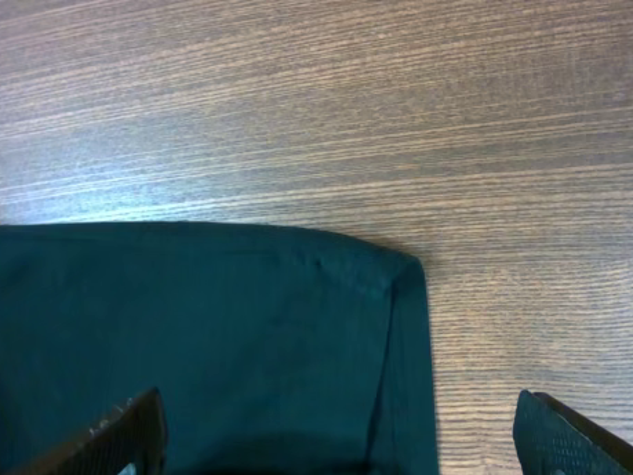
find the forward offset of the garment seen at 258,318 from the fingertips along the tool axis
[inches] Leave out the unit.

4.9

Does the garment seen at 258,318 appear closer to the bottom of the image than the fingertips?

no

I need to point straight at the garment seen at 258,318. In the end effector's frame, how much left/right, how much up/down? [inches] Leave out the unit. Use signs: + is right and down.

[-1.9, 2.4]

